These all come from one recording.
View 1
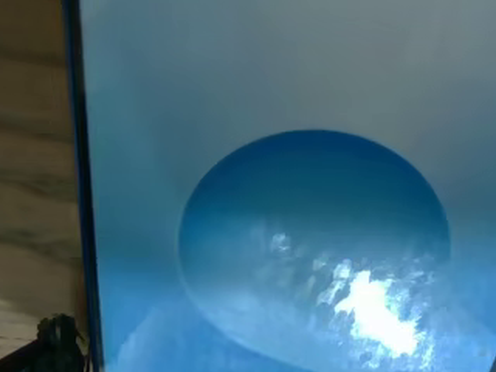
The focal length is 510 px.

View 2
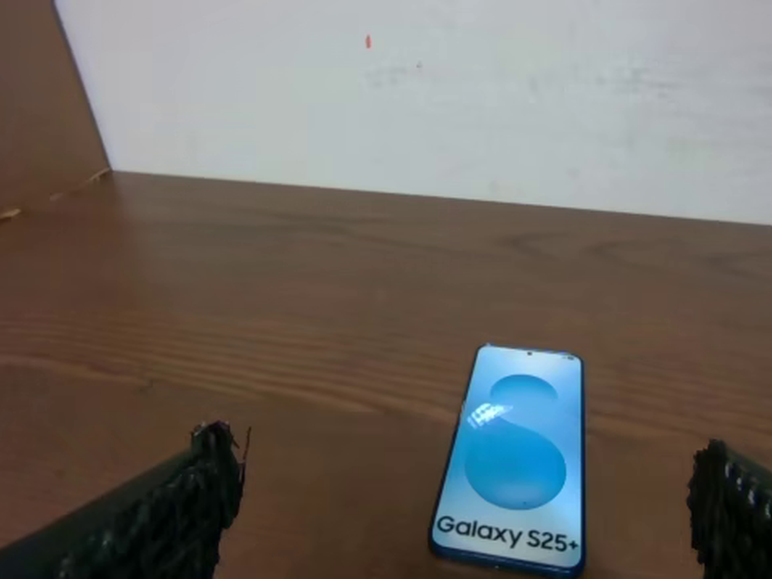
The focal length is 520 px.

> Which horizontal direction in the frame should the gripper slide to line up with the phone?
right
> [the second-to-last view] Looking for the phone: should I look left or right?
right
